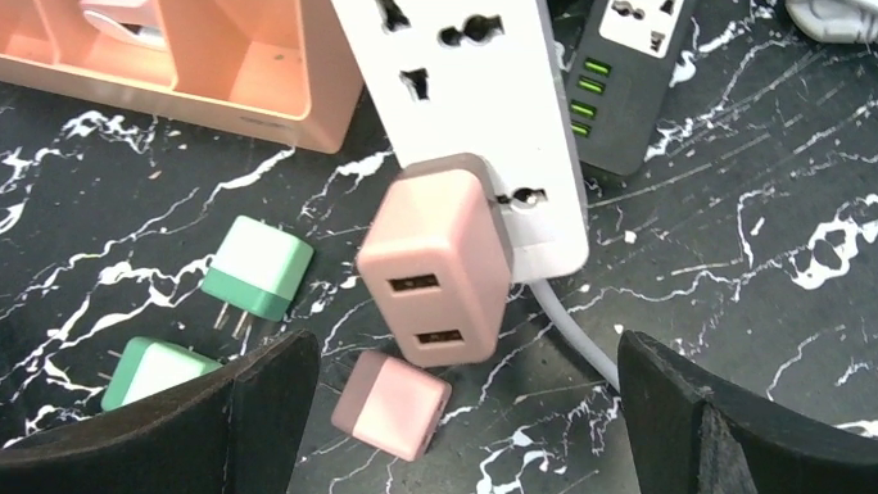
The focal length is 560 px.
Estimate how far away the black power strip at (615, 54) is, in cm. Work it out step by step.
Actual span ≈ 4.7 cm
Opposite edges: (580, 42), (671, 74)
Apparent span = sqrt((671 - 580)^2 + (74 - 42)^2) = 96 px
Depth = focal length * actual span / apparent span = 560 * 4.7 / 96 = 27.4 cm
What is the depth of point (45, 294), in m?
0.33
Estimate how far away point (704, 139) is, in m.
0.30
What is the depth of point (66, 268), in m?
0.33
